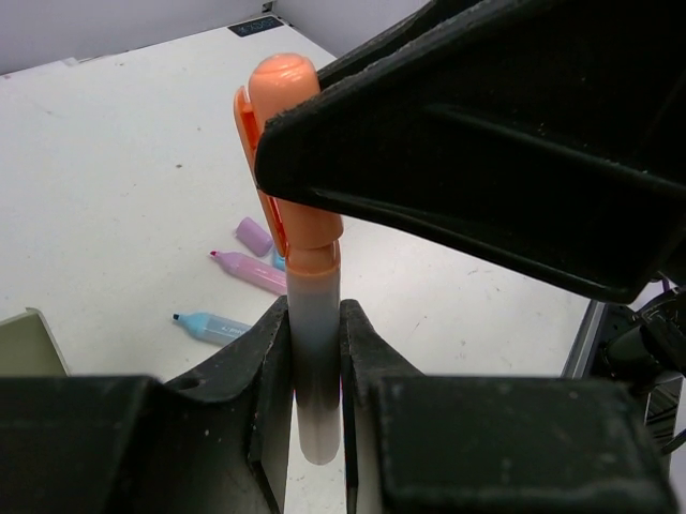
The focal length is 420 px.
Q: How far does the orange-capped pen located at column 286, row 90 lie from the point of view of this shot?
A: 8.5 cm
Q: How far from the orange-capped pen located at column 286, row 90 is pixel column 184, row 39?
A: 67.4 cm
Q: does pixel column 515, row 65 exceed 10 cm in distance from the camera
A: no
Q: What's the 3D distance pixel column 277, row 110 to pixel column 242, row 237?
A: 36.8 cm
